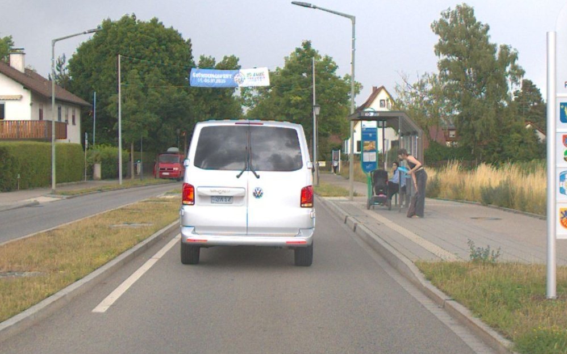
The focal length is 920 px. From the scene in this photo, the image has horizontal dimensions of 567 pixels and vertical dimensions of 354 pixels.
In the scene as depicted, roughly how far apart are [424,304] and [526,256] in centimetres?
434

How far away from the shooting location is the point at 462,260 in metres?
12.2

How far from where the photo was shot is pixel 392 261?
533 inches

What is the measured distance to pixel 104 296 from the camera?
9857mm

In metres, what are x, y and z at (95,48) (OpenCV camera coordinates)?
(-16.39, -10.70, 79.57)

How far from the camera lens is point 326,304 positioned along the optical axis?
375 inches

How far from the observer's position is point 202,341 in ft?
24.8

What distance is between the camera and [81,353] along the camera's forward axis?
23.3 ft

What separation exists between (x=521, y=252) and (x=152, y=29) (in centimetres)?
6706

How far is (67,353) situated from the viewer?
708cm

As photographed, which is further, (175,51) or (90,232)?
(175,51)

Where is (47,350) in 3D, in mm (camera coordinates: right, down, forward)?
(-1853, 1300, 7234)

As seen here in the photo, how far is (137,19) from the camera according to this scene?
79.1m

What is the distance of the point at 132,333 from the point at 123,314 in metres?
0.95

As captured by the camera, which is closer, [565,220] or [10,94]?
[565,220]

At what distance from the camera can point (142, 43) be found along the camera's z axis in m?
76.7

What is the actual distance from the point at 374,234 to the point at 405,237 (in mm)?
796

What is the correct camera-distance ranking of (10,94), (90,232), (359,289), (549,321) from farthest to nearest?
1. (10,94)
2. (90,232)
3. (359,289)
4. (549,321)

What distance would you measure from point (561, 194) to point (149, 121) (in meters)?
46.5

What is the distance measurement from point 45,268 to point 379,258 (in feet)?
16.7

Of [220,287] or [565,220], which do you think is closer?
[565,220]

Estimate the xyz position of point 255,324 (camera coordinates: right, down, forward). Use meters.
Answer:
(-0.26, 1.29, 8.45)

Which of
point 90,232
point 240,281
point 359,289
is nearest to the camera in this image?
point 359,289
